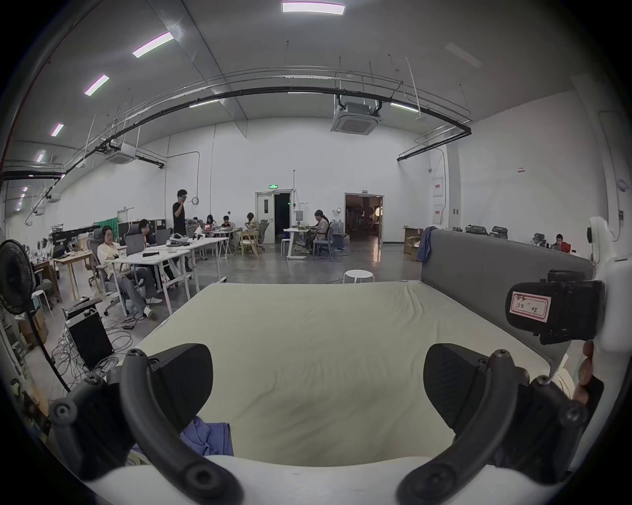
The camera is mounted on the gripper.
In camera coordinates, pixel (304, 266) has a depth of 423.0cm.
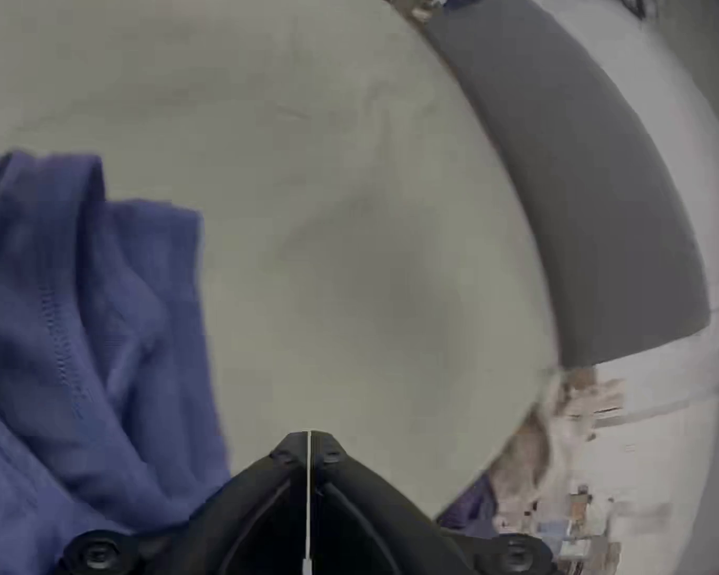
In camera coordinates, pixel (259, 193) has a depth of 15.9cm.
